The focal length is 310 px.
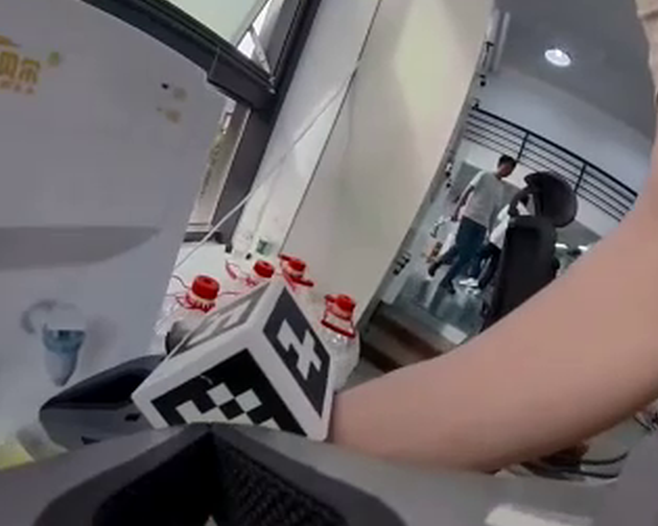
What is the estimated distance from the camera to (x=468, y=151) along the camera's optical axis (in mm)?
8141

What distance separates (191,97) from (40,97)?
0.09 m

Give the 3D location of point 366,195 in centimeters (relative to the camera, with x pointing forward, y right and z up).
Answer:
(124.4, 14.8, 25.7)

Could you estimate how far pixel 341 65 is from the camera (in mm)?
1218

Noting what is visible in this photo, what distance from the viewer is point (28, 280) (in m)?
0.12

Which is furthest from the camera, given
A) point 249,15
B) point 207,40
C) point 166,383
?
point 249,15

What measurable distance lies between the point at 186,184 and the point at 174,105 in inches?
2.23

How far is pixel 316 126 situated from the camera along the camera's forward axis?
1.27 metres

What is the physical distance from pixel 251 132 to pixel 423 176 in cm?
73.8

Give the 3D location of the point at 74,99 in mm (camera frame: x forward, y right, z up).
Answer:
(104, -111, 81)

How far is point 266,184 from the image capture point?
53.50 inches

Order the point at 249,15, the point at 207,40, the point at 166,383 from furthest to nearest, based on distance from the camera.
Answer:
the point at 249,15
the point at 207,40
the point at 166,383

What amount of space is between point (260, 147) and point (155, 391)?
4.502ft

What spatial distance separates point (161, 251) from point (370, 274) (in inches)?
43.04

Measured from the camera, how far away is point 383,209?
1.23 m

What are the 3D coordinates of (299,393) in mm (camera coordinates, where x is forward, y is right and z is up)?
(126, -10, -54)

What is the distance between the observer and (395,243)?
122.6 cm

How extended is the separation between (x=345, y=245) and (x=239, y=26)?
1019 mm

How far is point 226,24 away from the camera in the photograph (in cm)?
106.0

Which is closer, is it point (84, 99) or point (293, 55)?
point (84, 99)

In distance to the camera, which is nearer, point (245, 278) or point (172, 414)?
point (172, 414)

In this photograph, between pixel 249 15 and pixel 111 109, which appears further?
pixel 249 15

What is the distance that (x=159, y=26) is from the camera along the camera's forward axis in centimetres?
65.2
